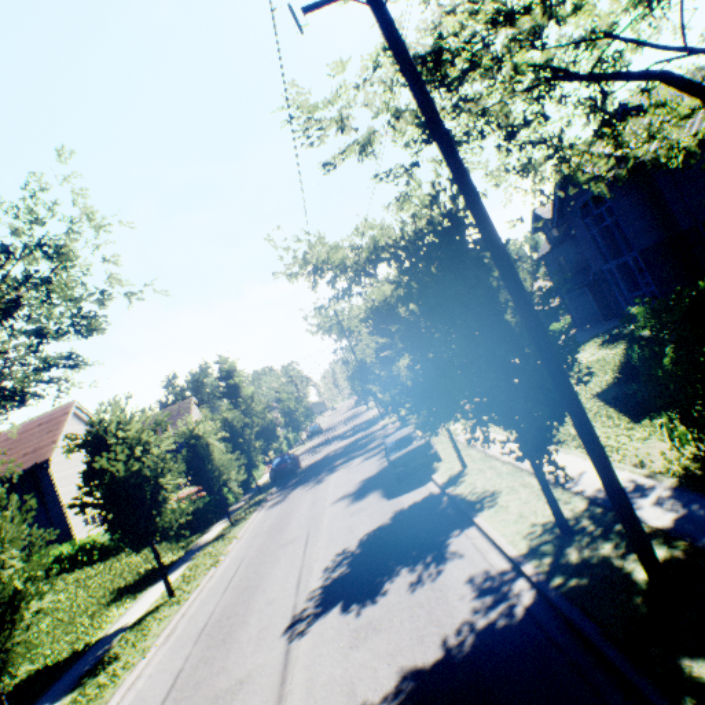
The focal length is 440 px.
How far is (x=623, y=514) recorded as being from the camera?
5516mm

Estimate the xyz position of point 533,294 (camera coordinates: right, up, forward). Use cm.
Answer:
(322, 103, 786)

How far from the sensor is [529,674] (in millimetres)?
5516

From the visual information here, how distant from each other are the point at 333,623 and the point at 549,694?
15.7ft

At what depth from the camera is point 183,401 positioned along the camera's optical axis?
2534 inches

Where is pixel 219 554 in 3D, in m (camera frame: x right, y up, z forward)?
(-5.57, -8.43, 18.30)

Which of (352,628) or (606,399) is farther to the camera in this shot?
(606,399)

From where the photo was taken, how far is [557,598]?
21.3 ft

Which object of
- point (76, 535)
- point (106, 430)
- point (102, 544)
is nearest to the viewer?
point (106, 430)

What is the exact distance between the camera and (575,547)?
298 inches

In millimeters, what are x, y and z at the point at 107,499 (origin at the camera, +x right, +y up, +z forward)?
(-7788, -4680, 13903)

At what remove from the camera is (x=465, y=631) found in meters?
6.84

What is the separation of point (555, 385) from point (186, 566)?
18436 millimetres

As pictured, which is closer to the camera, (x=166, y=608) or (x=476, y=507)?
(x=476, y=507)

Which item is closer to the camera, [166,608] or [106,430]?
[166,608]

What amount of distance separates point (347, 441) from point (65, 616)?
2486 cm

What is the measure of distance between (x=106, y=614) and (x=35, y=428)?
25.5 metres

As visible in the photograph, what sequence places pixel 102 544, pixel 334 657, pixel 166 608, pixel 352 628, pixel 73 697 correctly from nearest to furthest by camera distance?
pixel 334 657, pixel 352 628, pixel 73 697, pixel 166 608, pixel 102 544

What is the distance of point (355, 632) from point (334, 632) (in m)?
0.54

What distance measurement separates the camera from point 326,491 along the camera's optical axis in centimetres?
2202

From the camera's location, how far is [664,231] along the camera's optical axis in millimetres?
18495

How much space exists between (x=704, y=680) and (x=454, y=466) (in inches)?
454

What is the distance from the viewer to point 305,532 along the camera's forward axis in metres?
16.2
